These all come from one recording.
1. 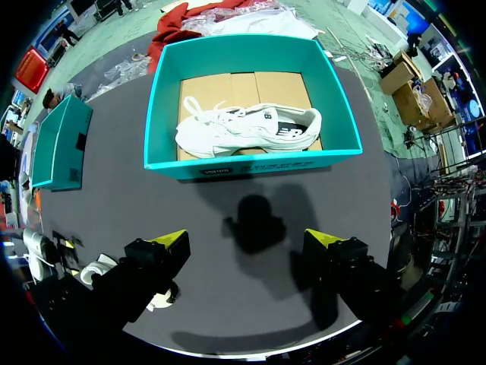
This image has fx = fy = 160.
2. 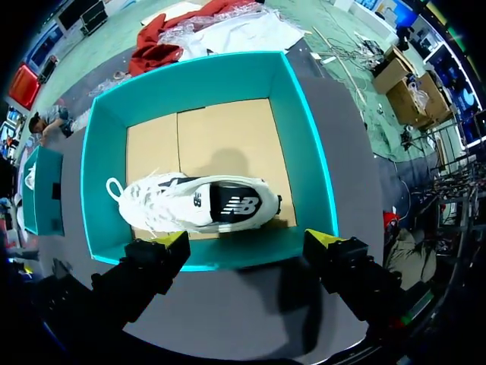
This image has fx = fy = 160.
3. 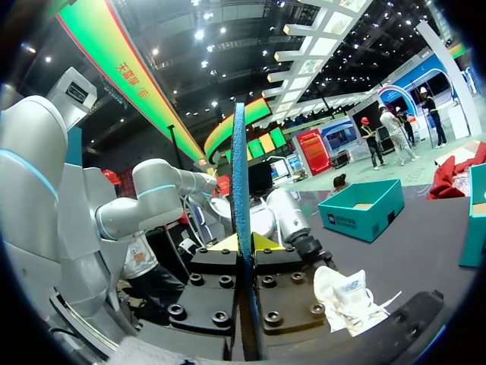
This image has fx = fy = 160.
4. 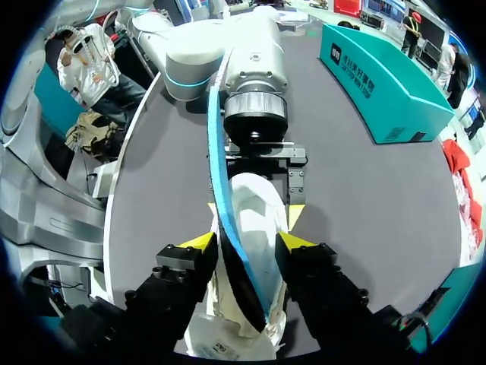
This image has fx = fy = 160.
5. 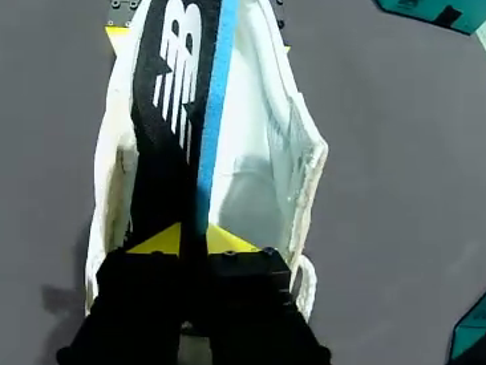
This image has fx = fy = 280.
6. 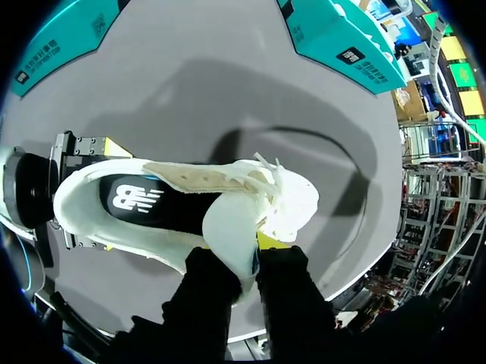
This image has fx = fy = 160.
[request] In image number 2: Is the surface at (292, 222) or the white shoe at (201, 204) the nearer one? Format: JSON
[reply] {"estimate": "white shoe at (201, 204)"}
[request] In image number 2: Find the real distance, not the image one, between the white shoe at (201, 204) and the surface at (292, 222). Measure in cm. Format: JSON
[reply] {"estimate_cm": 19.0}
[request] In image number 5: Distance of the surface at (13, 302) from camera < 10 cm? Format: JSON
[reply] {"estimate": false}
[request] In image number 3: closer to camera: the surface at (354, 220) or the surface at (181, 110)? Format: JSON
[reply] {"estimate": "surface at (354, 220)"}
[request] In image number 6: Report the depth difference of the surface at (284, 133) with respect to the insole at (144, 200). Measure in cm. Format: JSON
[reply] {"estimate_cm": 9.7}
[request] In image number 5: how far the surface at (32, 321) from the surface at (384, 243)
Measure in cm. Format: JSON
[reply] {"estimate_cm": 27.5}
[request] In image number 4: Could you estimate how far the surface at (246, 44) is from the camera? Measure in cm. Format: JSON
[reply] {"estimate_cm": 18.5}
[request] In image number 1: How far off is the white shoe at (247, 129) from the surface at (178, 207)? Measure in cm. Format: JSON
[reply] {"estimate_cm": 23.3}
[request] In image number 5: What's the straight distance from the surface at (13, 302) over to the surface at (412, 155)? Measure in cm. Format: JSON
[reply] {"estimate_cm": 35.9}
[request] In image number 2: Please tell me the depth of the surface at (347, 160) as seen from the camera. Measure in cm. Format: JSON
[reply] {"estimate_cm": 32.9}
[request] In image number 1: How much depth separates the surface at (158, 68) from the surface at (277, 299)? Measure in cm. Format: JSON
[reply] {"estimate_cm": 7.9}
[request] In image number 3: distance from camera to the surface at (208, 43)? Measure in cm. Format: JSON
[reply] {"estimate_cm": 407.5}
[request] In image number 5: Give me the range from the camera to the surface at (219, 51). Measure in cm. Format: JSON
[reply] {"estimate_cm": 9.1}
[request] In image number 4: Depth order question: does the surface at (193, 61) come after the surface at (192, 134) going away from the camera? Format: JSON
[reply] {"estimate": false}
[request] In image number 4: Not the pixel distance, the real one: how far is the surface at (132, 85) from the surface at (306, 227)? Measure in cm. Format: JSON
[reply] {"estimate_cm": 146.9}
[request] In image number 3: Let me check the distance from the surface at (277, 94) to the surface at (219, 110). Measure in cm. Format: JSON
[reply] {"estimate_cm": 300.8}
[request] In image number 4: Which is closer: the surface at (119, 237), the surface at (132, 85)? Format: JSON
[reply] {"estimate": "surface at (119, 237)"}
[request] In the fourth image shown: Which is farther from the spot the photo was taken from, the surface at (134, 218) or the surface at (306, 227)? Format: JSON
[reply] {"estimate": "surface at (134, 218)"}
